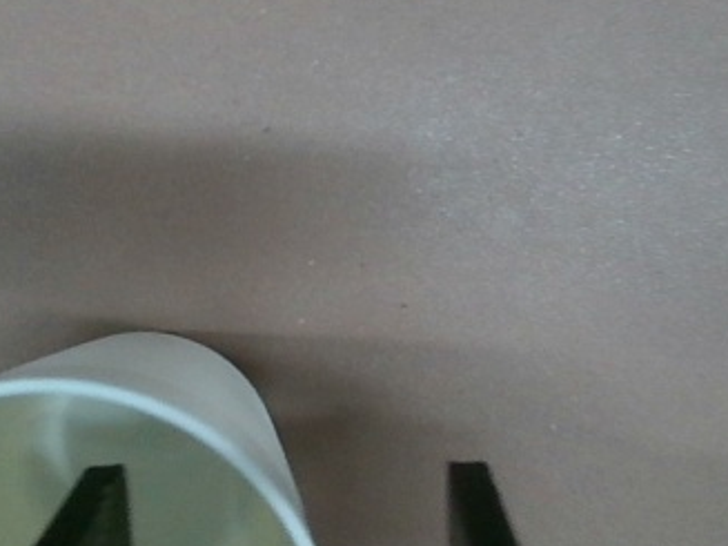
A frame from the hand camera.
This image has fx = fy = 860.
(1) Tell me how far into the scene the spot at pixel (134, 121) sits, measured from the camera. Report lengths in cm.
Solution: 18 cm.
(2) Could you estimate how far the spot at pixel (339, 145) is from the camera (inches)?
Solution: 7 in.
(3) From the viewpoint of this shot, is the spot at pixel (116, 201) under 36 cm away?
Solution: Yep.
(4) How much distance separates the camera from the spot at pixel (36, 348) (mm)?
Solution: 185 mm.
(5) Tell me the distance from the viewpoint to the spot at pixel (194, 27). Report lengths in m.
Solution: 0.18 m.
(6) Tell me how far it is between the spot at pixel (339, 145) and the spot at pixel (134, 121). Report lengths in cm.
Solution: 4 cm.
